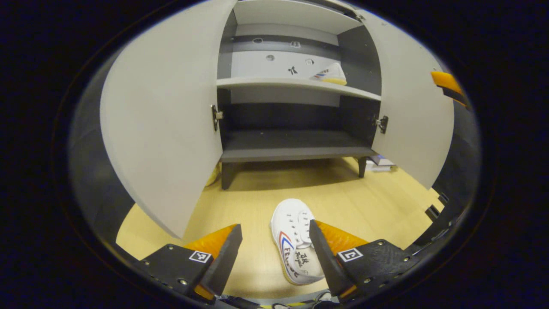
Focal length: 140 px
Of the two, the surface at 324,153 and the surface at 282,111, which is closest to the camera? the surface at 324,153
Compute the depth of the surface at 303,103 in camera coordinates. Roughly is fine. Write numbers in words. five hundred fifty-five millimetres
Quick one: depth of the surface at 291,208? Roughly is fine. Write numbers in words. two hundred seventy-six millimetres
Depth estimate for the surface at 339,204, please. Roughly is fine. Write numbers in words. three hundred twenty millimetres
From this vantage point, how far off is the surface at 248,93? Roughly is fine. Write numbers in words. five hundred three millimetres
